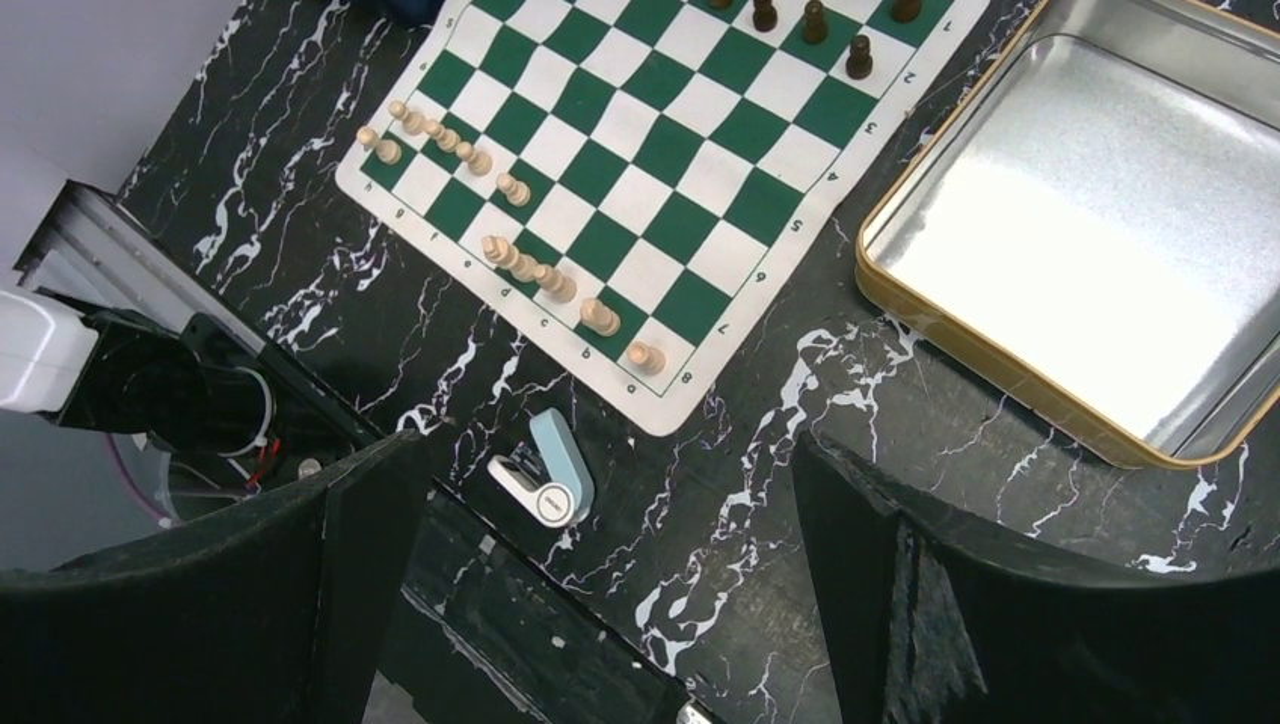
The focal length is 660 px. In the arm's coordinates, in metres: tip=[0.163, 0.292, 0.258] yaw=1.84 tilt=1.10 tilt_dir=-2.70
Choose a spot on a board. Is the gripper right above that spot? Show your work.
Board: pixel (686, 128)
Where the gripper would land: (758, 476)
Offset right in the image ≈ -0.034 m
Offset up in the image ≈ 0.220 m
Image right, in the arm's axes = (cos(yaw), sin(yaw)) = (cos(1.84), sin(1.84)) = (-0.266, 0.964)
Image up, in the arm's axes = (-sin(yaw), cos(yaw)) = (-0.964, -0.266)
Move = offset right · image right + offset up · image up = -0.034 · (-0.266, 0.964) + 0.220 · (-0.964, -0.266) = (-0.203, -0.091) m
Target = tip + move = (0.163, 0.292) + (-0.203, -0.091) = (-0.040, 0.201) m
Length of the move = √((-0.203)² + (-0.091)²) = 0.222 m
Lined up (within 0.02 m)? 0.222 ≥ 0.02, so no
